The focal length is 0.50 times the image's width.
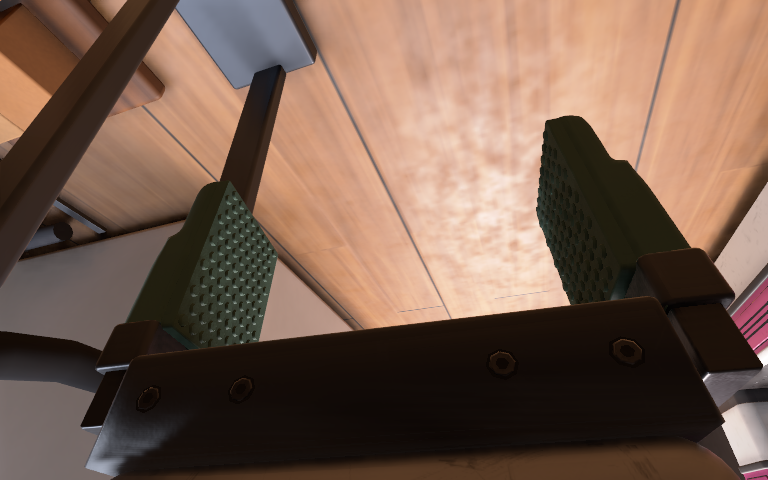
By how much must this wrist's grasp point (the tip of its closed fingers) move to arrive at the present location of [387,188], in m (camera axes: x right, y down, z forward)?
(0.004, -0.080, 0.590)

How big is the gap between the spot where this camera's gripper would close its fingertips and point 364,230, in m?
0.697

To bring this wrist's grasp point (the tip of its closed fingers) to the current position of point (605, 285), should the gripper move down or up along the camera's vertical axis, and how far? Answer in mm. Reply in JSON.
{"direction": "down", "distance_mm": 24}

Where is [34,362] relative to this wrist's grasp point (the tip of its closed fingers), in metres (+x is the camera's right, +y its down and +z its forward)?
(-0.169, 0.073, 0.059)

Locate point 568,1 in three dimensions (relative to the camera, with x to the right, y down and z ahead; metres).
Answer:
(0.213, -0.276, 0.458)

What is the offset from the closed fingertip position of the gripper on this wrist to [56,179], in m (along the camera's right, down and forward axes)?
(-0.172, -0.017, 0.075)

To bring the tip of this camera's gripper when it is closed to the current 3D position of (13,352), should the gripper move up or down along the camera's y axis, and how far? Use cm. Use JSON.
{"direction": "down", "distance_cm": 6.6}

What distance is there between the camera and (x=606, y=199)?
85 millimetres

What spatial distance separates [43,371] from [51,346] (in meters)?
0.012

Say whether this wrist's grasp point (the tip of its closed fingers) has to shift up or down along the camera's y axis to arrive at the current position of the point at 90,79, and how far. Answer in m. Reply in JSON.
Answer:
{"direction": "up", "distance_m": 0.084}

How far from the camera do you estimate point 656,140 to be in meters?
0.627

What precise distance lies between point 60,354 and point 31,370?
1.3cm

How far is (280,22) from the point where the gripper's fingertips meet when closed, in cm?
41.2

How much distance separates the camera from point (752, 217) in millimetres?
695

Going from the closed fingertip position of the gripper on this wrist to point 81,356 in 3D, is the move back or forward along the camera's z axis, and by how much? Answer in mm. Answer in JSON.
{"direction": "forward", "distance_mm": 79}

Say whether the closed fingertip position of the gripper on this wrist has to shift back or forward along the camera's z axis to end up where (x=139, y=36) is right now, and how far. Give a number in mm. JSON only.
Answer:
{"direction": "forward", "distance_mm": 147}

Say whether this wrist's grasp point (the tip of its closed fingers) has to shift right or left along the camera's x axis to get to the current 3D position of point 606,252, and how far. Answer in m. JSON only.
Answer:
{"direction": "right", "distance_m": 0.043}

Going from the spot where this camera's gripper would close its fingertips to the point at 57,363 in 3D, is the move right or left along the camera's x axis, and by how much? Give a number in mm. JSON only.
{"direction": "left", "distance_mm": 166}

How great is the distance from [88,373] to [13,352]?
1.52 inches

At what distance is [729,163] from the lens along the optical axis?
66.8 cm
